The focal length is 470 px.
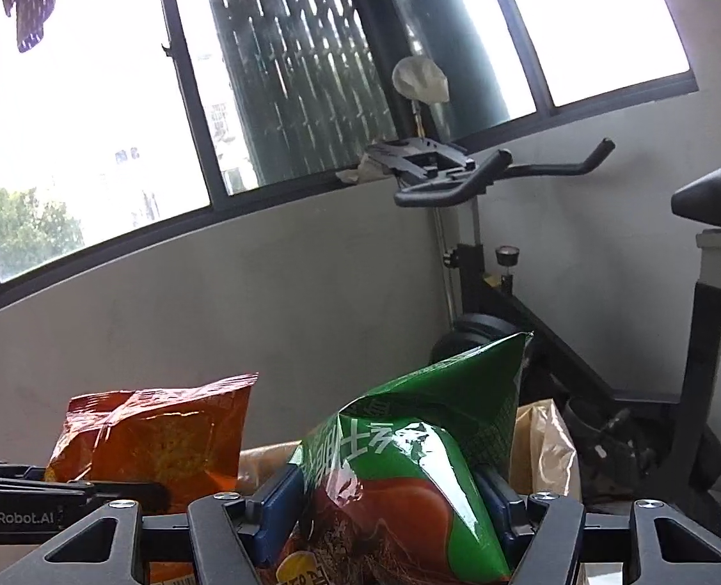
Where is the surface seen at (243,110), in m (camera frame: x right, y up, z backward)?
(-0.395, 0.623, -1.506)

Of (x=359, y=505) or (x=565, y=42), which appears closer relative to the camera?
(x=359, y=505)

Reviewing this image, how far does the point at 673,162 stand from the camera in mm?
854

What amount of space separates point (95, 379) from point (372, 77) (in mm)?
1437

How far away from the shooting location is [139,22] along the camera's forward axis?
1.25m

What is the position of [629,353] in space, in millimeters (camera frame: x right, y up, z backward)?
(690, -140, -1086)

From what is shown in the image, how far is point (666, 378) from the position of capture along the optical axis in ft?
3.28

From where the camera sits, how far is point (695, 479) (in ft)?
2.45

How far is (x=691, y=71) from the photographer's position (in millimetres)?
839

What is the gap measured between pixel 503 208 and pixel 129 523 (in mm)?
1370

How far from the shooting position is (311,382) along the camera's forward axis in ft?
4.26

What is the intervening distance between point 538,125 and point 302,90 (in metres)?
0.84

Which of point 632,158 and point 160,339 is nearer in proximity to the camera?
point 632,158

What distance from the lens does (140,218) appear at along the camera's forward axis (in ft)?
4.16

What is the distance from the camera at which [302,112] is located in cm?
161.9

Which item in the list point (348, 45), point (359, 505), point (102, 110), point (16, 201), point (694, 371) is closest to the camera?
point (359, 505)

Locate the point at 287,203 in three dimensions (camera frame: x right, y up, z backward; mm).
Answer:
(-202, 249, -1307)

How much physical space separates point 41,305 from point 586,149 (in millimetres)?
1361

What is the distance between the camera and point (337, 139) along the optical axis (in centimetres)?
165.2

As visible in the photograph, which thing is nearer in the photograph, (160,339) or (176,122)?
(160,339)

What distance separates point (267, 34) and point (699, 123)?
1439mm

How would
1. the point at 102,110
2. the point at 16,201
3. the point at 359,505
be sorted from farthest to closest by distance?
the point at 102,110
the point at 16,201
the point at 359,505

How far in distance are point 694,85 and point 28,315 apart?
1607 millimetres
